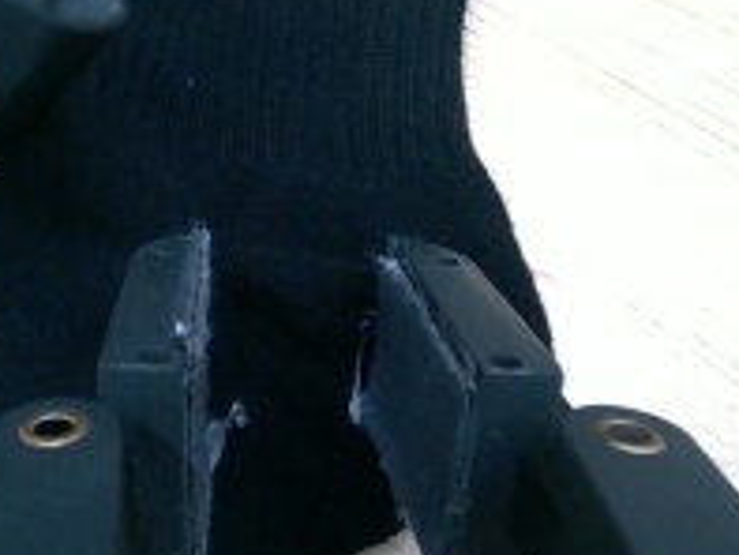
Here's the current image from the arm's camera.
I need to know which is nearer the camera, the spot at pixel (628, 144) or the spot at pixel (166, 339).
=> The spot at pixel (166, 339).
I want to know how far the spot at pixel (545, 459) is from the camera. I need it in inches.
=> Approximately 2.7 inches.
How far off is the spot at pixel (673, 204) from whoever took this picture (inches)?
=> Approximately 5.3 inches.
